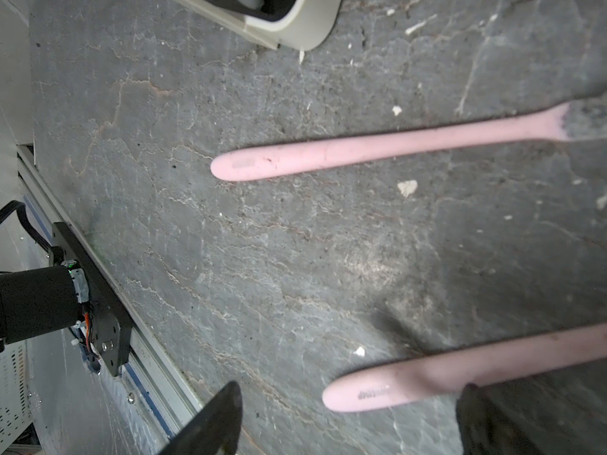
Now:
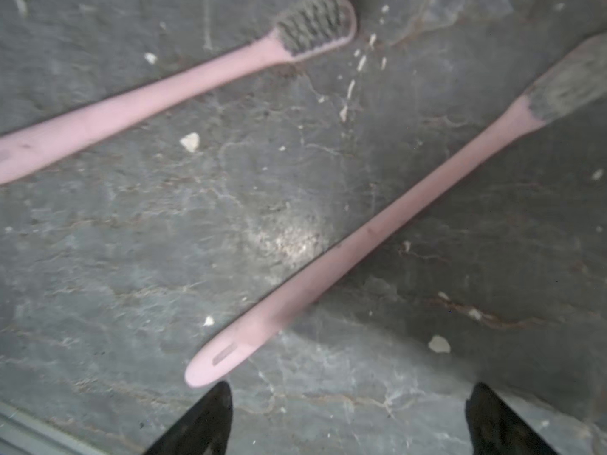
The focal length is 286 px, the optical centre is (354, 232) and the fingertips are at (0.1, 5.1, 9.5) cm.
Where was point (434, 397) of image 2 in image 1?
out of view
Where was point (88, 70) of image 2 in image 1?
[335, 110]
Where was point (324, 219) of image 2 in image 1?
[534, 301]
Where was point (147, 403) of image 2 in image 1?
[270, 399]
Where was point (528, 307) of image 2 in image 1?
out of view
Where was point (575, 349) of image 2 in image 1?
out of view
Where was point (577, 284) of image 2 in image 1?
out of view
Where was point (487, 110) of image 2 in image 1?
out of view
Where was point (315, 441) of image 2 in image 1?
out of view
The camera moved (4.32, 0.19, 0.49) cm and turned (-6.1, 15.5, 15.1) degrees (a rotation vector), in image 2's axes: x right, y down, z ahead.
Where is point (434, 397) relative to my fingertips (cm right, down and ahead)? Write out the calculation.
Same point in image 1: out of view, so can't triangulate
Depth by eye ~ 11.0 cm
Right of the camera ~ 3.1 cm
Down from the camera ~ 5.9 cm
Offset = (right, down, depth) - fingertips = (3.1, 5.9, 11.0) - (0.1, 5.1, 9.5) = (3.0, 0.8, 1.5) cm
Between the fingers? maybe
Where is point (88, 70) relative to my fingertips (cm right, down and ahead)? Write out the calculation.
Same point in image 1: (335, 110)
Lens distortion: small
Without the rotation = (335, 110) rotated by (6.1, -15.5, -15.1) degrees = (211, 83)
Shift in x = 211 - 88 = 123 px
Pixels from centre = 211 - 354 = -143 px
Depth = (focal length * move right - pixels from centre * move ahead) / shift = (286 * 4.32 - (-143) * 0.49) / 123 = (1235.52 - (-70.07)) / 123 = 1305.59 / 123 = 10.6 cm
Right of the camera ~ -9.9 cm
Down from the camera ~ -5.6 cm
Offset = (right, down, depth) - fingertips = (-9.9, -5.6, 10.6) - (0.1, 5.1, 9.5) = (-10.0, -10.7, 1.1) cm
Between the fingers? no
